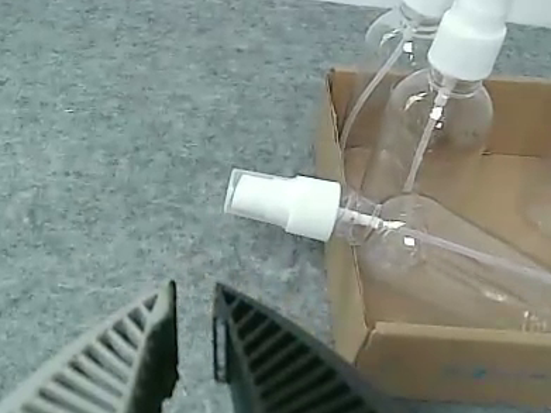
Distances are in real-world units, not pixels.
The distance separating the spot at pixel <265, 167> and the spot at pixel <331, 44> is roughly 13.7 centimeters.
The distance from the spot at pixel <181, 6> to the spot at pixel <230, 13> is 3.9 centimeters.
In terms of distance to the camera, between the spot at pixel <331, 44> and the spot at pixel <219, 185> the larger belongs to the spot at pixel <331, 44>.
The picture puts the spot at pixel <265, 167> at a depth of 42.2 centimeters.
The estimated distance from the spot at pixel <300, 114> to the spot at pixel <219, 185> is 8.5 centimeters.
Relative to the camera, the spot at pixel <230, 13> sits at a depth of 50.0 centimeters.
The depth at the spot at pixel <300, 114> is 45.3 centimeters.
